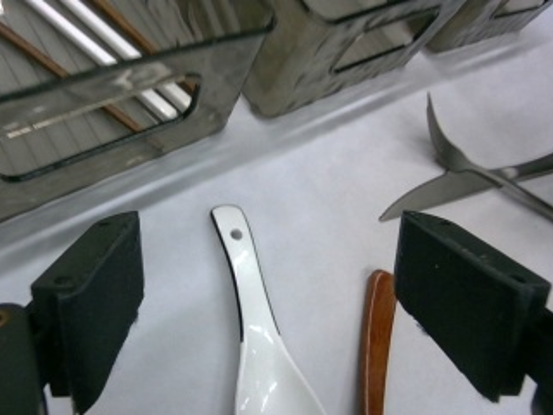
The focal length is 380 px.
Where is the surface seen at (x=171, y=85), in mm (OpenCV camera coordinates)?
(-59, -68, 205)

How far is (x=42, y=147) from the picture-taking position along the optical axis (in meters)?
0.171

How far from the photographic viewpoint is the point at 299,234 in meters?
0.207

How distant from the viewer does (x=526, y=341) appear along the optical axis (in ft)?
0.233

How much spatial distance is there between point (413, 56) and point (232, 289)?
247mm

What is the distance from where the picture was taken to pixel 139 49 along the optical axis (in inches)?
8.33

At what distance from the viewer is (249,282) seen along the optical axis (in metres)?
0.181

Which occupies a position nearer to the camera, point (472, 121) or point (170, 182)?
point (170, 182)

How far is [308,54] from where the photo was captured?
182 mm

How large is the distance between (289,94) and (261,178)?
0.050 m

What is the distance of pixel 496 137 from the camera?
1.011 ft

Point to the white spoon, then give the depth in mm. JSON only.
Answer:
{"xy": [254, 319], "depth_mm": 176}

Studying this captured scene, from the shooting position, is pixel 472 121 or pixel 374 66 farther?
pixel 472 121

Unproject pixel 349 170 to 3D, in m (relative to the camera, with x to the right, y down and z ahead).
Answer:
(0.045, -0.023, 0.239)

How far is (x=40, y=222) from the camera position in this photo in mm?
160

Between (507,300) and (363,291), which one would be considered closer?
(507,300)

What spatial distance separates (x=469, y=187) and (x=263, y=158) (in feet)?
0.490

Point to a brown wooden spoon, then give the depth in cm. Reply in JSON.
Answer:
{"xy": [375, 344], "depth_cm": 19.3}

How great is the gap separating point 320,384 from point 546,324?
12.8 cm
